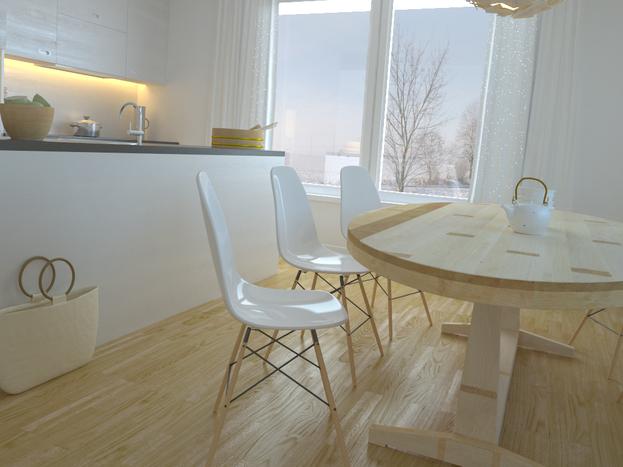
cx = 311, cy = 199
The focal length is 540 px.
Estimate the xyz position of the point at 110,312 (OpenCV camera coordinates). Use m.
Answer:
(-0.97, 0.54, 2.59)

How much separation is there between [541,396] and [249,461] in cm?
133

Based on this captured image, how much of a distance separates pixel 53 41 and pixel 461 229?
12.8 ft

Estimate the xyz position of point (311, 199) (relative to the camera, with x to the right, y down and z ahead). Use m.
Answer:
(0.00, 0.00, 5.11)

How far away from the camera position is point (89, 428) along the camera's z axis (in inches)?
71.8

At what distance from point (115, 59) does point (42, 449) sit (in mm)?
4133

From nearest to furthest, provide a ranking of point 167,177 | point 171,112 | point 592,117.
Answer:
point 167,177 → point 592,117 → point 171,112

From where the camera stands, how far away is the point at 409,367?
8.28 ft

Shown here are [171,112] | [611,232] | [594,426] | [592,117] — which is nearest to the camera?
[594,426]

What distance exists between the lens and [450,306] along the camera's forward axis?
11.8 ft

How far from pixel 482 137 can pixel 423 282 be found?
3.34m

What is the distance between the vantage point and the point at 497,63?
4371 mm

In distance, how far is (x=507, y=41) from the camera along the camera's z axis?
4285 mm

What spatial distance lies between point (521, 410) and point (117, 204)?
199 cm

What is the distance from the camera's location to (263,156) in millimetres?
3805

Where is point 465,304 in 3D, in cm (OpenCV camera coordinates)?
(105, 72, 365)

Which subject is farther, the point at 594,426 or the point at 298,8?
the point at 298,8

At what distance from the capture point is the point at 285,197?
2575 millimetres

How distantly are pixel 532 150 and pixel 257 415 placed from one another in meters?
3.22

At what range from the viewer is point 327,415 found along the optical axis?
202 cm

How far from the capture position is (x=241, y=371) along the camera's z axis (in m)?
2.36

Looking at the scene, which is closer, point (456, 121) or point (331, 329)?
point (331, 329)

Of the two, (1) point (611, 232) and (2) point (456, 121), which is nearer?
(1) point (611, 232)
